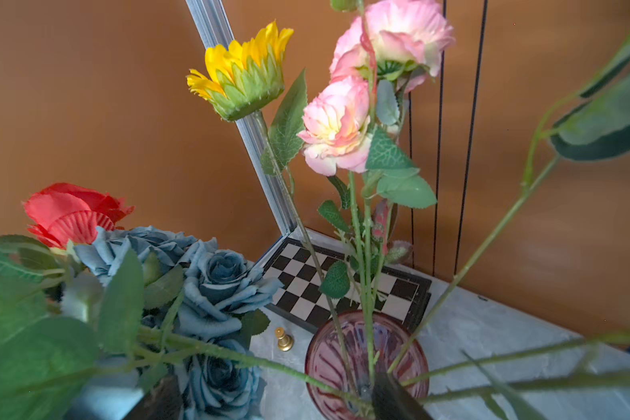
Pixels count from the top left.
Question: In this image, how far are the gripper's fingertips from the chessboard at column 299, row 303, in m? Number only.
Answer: 0.422

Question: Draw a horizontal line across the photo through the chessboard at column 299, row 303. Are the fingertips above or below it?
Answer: below

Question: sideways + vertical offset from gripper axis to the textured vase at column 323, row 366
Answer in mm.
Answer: right: 42; down: 123

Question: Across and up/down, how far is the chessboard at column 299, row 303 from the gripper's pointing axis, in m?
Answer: right: 0.040; down: 0.247

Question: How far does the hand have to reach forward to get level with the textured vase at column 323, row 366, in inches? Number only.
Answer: 4.3

